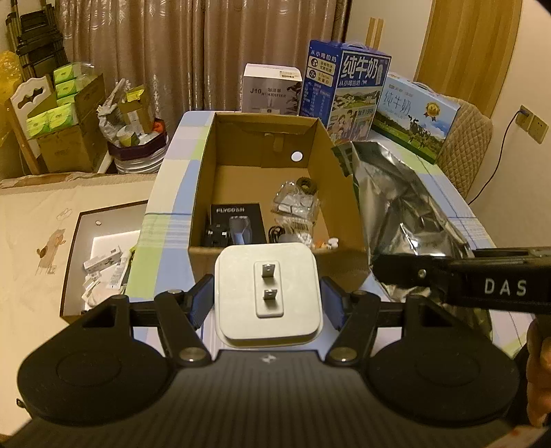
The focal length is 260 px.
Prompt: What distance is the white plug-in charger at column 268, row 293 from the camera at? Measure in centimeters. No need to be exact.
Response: The camera is 13 cm from the white plug-in charger at column 268, row 293.

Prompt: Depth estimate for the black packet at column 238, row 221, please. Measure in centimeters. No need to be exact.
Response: Its depth is about 38 cm.

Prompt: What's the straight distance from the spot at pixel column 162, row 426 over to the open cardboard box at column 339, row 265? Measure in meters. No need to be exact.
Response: Estimated: 0.26 m.

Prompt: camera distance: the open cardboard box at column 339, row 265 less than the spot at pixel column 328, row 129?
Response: yes

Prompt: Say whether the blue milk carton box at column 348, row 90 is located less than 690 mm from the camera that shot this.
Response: yes

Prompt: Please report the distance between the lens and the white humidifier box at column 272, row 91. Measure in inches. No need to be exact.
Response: About 21 in from the camera.

